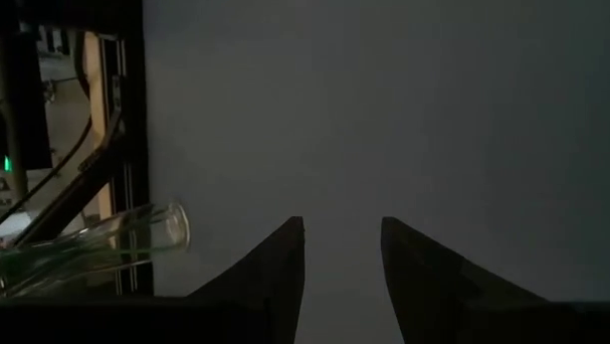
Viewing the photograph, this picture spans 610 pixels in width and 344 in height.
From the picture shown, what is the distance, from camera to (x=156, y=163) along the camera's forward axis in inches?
14.14

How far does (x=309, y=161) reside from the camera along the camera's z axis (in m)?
0.21

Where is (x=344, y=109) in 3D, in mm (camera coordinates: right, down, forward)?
(22, -35, 184)

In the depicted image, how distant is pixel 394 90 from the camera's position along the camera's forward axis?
0.532 feet

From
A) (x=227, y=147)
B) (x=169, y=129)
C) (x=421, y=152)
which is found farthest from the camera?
(x=169, y=129)

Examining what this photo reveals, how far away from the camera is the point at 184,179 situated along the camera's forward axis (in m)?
0.32

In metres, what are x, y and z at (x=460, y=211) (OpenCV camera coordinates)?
(0.073, 0.019, 0.149)

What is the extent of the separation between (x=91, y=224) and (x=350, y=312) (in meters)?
0.24

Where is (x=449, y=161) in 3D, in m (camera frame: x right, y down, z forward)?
(0.067, -0.005, 0.149)

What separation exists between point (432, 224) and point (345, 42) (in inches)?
4.17

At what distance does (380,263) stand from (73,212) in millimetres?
313

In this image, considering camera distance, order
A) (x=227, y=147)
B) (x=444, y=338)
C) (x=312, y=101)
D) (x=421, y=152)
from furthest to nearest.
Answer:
(x=227, y=147) → (x=312, y=101) → (x=421, y=152) → (x=444, y=338)

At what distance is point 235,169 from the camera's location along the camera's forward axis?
10.37 inches

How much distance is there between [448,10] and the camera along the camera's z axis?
0.456ft

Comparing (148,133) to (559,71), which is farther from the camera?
(148,133)

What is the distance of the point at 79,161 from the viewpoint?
468 mm

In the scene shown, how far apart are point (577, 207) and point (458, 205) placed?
0.04 meters

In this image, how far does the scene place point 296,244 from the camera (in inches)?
3.30

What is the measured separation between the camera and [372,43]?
0.544 ft

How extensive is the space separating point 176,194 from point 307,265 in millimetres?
180

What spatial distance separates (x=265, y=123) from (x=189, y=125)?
10.4cm

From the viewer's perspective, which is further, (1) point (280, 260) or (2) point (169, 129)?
(2) point (169, 129)
